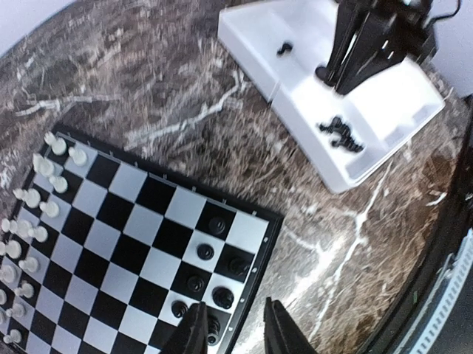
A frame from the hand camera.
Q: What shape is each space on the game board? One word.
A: Square
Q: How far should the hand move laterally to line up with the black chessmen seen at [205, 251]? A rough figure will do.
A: Probably 0.03 m left.
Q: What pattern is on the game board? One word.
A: Checkered
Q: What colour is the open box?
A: White
